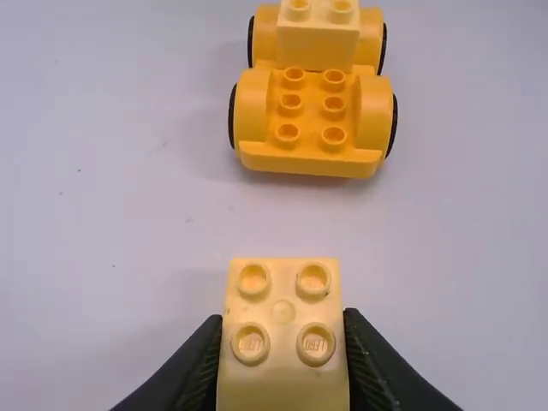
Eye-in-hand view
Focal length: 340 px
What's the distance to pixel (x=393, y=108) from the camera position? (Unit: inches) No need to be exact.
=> 5 inches
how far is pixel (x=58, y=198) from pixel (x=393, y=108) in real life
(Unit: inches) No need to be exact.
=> 5 inches
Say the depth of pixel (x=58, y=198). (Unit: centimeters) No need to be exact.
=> 13 centimeters
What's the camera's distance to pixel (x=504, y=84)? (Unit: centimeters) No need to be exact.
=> 17 centimeters
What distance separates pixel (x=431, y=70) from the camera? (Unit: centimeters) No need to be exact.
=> 18 centimeters
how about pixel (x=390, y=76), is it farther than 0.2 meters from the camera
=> no
